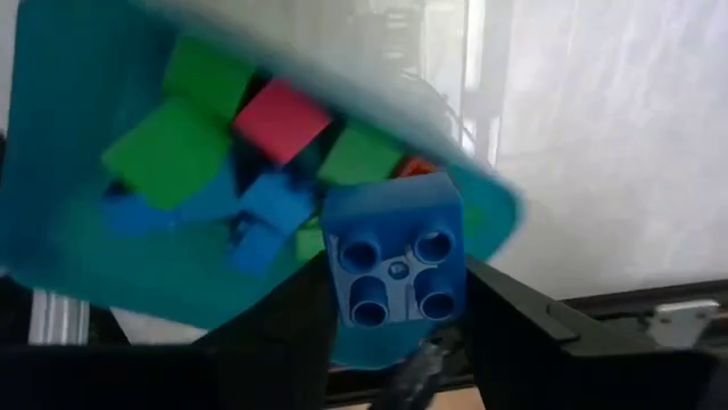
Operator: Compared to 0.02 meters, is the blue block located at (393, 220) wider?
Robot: yes
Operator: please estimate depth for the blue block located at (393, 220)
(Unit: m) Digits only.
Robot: 0.082
